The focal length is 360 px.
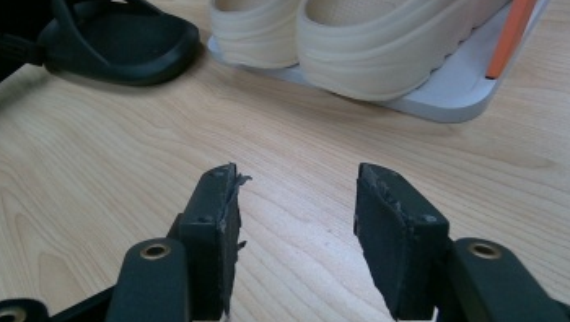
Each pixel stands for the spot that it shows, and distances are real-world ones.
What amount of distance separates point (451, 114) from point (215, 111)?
171mm

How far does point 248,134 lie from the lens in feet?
0.850

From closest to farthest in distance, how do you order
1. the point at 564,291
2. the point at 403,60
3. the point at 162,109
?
the point at 564,291
the point at 403,60
the point at 162,109

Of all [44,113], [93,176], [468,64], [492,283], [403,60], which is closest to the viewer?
[492,283]

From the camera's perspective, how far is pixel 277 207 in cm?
21.4

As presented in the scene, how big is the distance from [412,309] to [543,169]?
0.151 m

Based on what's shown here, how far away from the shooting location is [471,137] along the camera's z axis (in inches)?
8.20

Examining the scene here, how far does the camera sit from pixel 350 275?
177mm

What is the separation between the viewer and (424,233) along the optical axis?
7.2 centimetres

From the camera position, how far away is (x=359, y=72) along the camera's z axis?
20.6 centimetres

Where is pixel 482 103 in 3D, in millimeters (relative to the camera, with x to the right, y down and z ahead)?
(114, -33, 210)

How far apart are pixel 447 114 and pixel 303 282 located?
0.129 m

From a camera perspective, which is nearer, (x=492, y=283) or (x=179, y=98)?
(x=492, y=283)

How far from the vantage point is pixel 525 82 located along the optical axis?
0.729 feet

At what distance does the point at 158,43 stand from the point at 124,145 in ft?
0.363

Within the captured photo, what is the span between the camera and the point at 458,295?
0.216 feet

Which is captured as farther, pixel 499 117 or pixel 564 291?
pixel 499 117

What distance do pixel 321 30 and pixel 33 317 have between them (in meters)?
0.189

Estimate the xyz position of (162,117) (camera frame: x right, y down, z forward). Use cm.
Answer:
(-10.6, -3.7, 30.1)

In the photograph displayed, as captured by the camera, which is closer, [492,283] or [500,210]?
[492,283]

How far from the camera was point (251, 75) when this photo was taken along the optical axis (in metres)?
0.302

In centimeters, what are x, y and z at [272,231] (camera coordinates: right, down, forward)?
(-0.7, 4.1, 20.5)

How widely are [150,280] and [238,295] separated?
0.136 metres
